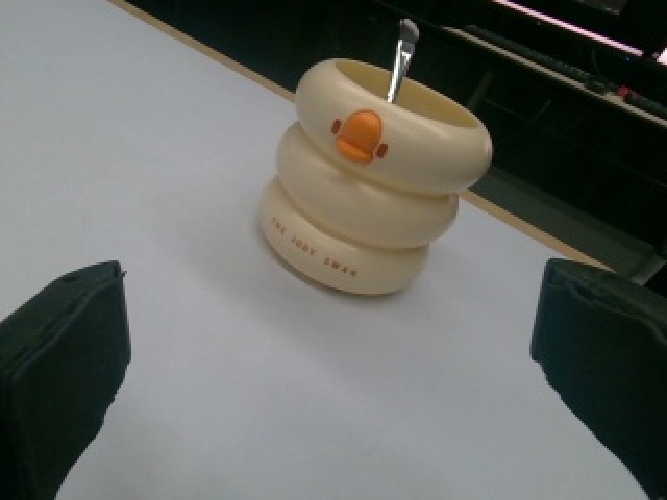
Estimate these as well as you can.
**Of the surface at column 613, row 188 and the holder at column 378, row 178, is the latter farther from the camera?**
No.

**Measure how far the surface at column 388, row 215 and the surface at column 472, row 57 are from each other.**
1000mm.

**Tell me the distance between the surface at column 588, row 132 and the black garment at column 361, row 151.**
I can't find the black garment in this picture.

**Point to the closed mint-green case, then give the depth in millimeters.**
I can't answer that: there isn't a closed mint-green case in the photo.

